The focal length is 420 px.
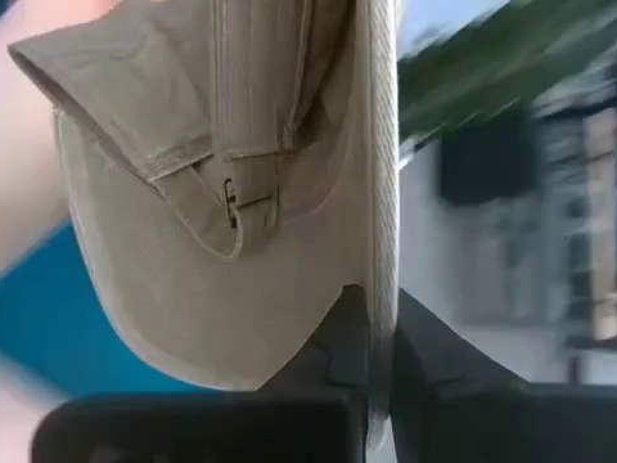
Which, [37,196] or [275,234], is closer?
[275,234]

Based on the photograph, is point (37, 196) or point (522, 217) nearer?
point (37, 196)

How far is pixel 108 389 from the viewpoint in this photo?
36.1 centimetres

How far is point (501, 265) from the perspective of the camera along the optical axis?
2.914m

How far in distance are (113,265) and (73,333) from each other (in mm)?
227

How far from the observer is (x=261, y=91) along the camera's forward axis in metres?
0.154

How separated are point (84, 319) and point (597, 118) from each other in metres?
3.051

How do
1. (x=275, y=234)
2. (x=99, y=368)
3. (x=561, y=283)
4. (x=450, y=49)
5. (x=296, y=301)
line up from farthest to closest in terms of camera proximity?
(x=561, y=283), (x=99, y=368), (x=450, y=49), (x=275, y=234), (x=296, y=301)

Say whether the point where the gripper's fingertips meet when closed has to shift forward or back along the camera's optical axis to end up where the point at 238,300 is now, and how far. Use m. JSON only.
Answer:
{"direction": "forward", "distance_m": 0.052}

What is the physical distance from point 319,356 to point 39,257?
334 millimetres

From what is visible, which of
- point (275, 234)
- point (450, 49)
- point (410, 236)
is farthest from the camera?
point (410, 236)

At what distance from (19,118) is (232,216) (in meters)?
0.256

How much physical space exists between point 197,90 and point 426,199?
8.124 ft

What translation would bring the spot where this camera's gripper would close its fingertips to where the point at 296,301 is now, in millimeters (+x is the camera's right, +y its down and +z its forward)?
(-21, 5, 39)

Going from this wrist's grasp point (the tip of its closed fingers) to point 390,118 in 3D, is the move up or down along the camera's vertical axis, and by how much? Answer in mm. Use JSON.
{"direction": "up", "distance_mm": 42}

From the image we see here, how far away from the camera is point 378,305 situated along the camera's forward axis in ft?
0.278

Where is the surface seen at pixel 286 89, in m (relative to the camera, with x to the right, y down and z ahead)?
(-0.008, -0.052, 0.154)

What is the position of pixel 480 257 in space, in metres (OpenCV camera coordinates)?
(1.260, 0.193, 2.976)

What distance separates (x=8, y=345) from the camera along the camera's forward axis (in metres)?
0.315

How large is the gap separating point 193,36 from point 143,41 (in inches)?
0.76

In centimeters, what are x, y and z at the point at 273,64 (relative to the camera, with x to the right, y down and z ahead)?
(-1.2, -6.0, 15.0)

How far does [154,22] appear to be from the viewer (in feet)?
0.541

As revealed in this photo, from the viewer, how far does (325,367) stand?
0.211ft

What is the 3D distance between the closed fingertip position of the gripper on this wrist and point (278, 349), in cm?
4.7

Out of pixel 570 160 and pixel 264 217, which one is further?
pixel 570 160

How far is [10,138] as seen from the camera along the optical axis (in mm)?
321

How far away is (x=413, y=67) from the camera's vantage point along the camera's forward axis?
0.336 metres
